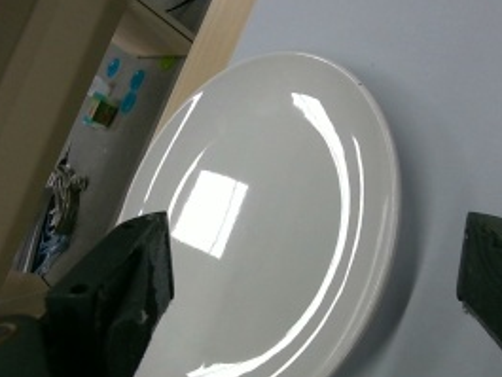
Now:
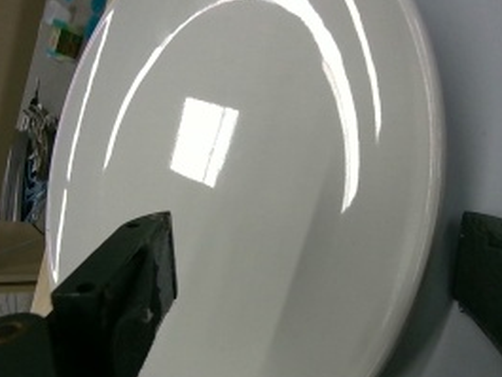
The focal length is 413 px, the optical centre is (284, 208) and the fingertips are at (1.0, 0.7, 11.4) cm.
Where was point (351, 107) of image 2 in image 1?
[347, 183]
